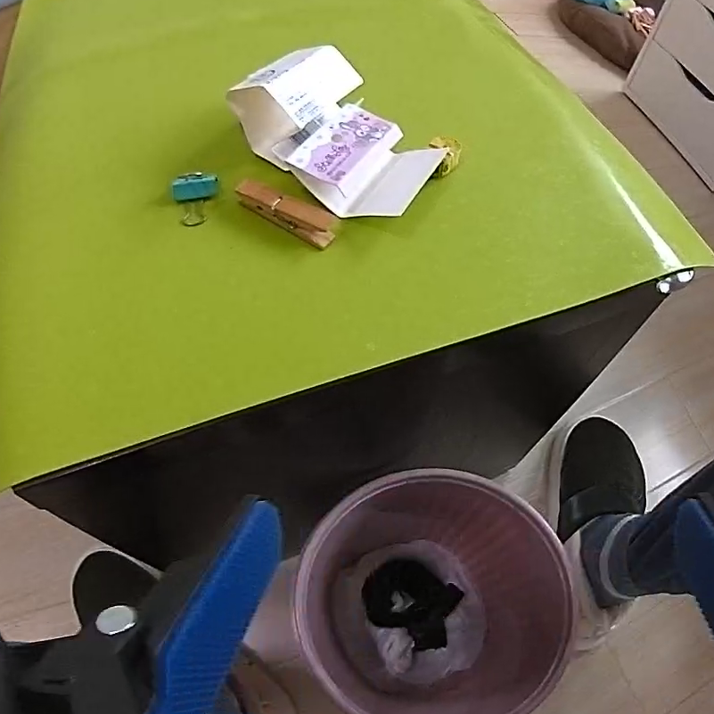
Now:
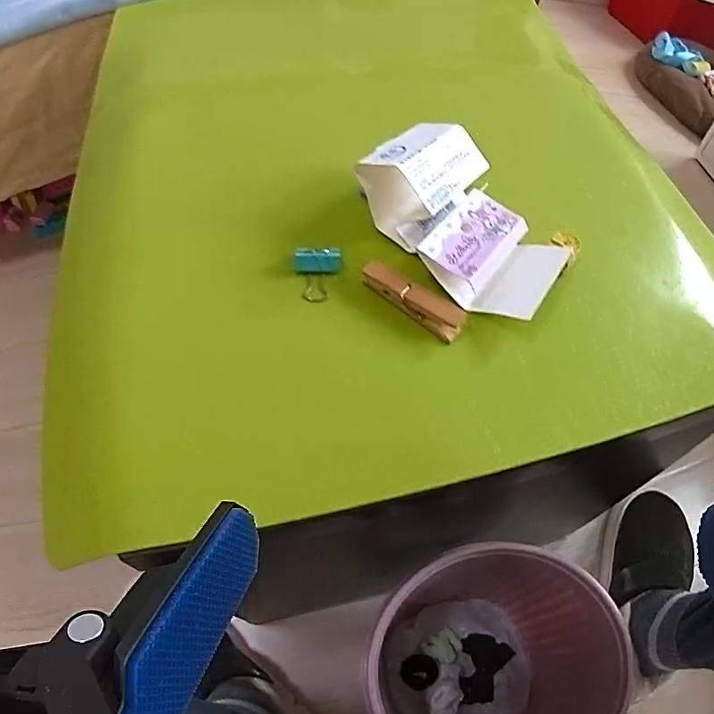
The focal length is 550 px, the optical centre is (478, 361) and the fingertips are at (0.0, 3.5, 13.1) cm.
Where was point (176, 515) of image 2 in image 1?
[61, 443]
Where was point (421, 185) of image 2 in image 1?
[287, 101]
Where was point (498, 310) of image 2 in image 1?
[371, 212]
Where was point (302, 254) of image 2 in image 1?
[179, 182]
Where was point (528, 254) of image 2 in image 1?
[404, 159]
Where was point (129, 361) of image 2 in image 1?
[24, 305]
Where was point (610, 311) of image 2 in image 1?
[496, 208]
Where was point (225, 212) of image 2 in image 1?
[114, 158]
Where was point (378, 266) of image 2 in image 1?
[251, 184]
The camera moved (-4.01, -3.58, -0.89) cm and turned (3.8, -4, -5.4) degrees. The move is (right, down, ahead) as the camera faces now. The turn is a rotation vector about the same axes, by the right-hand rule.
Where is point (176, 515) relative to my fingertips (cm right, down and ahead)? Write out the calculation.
Match in image 1: (61, 443)
Lens distortion: too large to triangulate
Estimated depth ≈ 20.7 cm
Right of the camera ≈ -13.2 cm
Down from the camera ≈ 6.7 cm
From the fingertips = (right, down, depth) - fingertips = (-13.2, 6.7, 20.7) - (0.0, 3.5, 13.1) = (-13.2, 3.2, 7.6) cm
Would closing now pinch that exact spot? no
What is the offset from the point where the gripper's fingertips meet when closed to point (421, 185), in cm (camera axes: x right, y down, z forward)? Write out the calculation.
Match in image 1: (287, 101)
Lens distortion: too large to triangulate
Estimated depth ≈ 28.3 cm
Right of the camera ≈ -3.1 cm
Down from the camera ≈ -9.4 cm
From the fingertips = (right, down, depth) - fingertips = (-3.1, -9.4, 28.3) - (0.0, 3.5, 13.1) = (-3.1, -12.9, 15.2) cm
Would closing now pinch that exact spot? no
